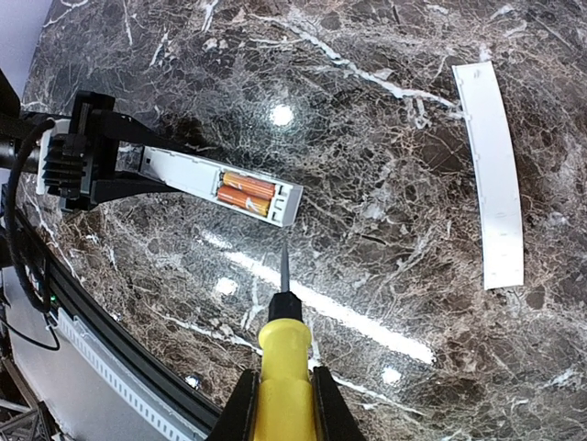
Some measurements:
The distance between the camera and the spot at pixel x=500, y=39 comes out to 156 mm.
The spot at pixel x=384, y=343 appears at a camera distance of 212 mm.
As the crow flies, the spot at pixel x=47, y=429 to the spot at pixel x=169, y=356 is 696 mm.
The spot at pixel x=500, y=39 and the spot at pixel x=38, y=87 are 641 mm apart.
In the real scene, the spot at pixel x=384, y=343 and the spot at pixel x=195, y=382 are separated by 203 mm, point to point.
